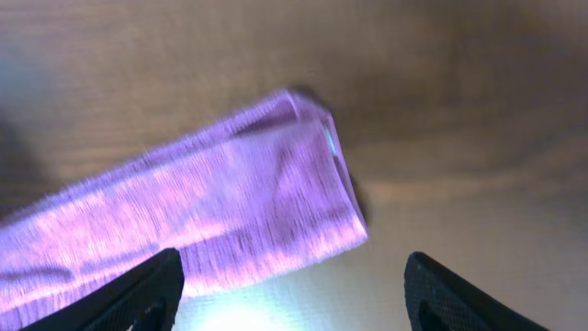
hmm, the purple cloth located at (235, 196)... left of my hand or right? left
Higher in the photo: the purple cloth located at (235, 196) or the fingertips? The purple cloth located at (235, 196).
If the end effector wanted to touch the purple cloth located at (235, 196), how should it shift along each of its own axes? Left by 3.6 centimeters / down by 2.6 centimeters / forward by 9.2 centimeters.
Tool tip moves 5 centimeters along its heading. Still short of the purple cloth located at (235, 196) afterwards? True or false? True.
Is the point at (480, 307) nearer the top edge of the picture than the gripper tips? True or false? False.
